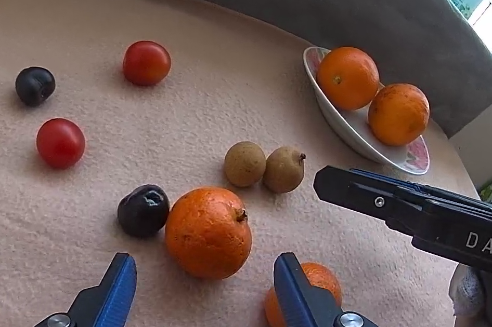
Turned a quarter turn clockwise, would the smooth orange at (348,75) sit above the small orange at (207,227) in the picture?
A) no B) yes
A

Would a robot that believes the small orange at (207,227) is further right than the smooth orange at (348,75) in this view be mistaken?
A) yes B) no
A

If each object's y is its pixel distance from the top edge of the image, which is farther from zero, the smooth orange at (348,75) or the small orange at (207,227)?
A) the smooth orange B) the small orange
B

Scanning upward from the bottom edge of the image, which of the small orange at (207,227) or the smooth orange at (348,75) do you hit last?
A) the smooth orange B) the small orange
A

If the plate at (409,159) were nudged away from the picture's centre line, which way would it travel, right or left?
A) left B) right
B

